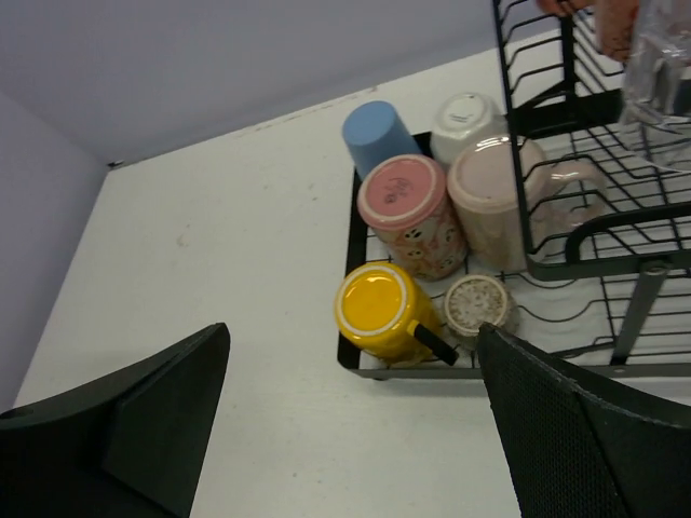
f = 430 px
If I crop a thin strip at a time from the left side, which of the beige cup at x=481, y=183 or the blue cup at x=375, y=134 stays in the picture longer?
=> the beige cup
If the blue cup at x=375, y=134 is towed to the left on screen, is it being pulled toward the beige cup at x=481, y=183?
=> no
